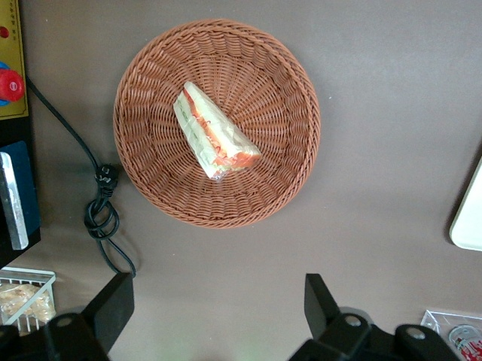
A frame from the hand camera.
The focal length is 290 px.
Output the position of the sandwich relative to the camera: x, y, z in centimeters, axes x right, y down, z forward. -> [-3.5, -5.6, 36.0]
